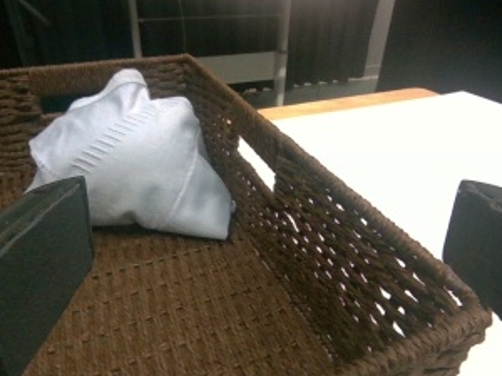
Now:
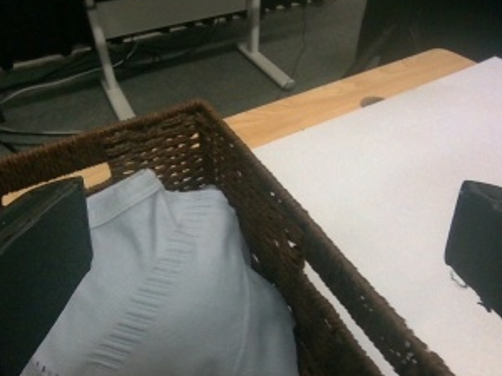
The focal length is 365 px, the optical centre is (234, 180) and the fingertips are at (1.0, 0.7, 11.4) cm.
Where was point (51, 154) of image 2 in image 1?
[78, 71]
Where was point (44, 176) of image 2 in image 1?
[70, 87]
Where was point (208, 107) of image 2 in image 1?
[194, 60]
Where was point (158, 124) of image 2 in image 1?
[155, 67]
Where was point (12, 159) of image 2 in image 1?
[52, 68]
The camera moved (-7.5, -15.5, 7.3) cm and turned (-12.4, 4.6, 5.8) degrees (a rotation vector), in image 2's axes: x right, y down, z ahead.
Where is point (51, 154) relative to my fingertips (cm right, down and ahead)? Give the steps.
In image 1: (78, 71)
Lens distortion: small
Without the rotation = (78, 71) rotated by (12.4, -4.6, -5.8) degrees = (9, -8)
Disparity in y = -8 − 154 = -162 px
Pixels from centre = -8 − 180 = -188 px
Depth = (focal length × move down − pixels from centre × move ahead) ÷ disparity = (365 × (-15.5) − (-188) × 7.3) ÷ (-162) = (-5657.5 − (-1372.4)) ÷ (-162) = -4285.1 ÷ (-162) = 26.5 cm
Right of the camera = (x − centre x) × depth ÷ focal length = (51 − 234) × 26.5 ÷ 365 = -13.3 cm
Down from the camera = (y − centre y) × depth ÷ focal length = (154 − 180) × 26.5 ÷ 365 = -1.9 cm
From the fingertips = (right, down, depth) − fingertips = (-13.3, -1.9, 26.5) − (1.0, 0.7, 11.4) = (-14.3, -2.6, 15.1) cm
Would closing now pinch that exact spot? no
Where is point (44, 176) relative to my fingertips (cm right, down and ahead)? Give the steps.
In image 1: (70, 87)
Lens distortion: small
Without the rotation = (70, 87) rotated by (12.4, -4.6, -5.8) degrees = (4, 12)
Disparity in y = 12 − 176 = -164 px
Pixels from centre = 12 − 180 = -168 px
Depth = (focal length × move down − pixels from centre × move ahead) ÷ disparity = (365 × (-15.5) − (-168) × 7.3) ÷ (-164) = (-5657.5 − (-1226.4)) ÷ (-164) = -4431.1 ÷ (-164) = 27.0 cm
Right of the camera = (x − centre x) × depth ÷ focal length = (44 − 234) × 27.0 ÷ 365 = -14.1 cm
Down from the camera = (y − centre y) × depth ÷ focal length = (176 − 180) × 27.0 ÷ 365 = -0.3 cm
From the fingertips = (right, down, depth) − fingertips = (-14.1, -0.3, 27.0) − (1.0, 0.7, 11.4) = (-15.1, -1.0, 15.6) cm
Would closing now pinch that exact spot? no
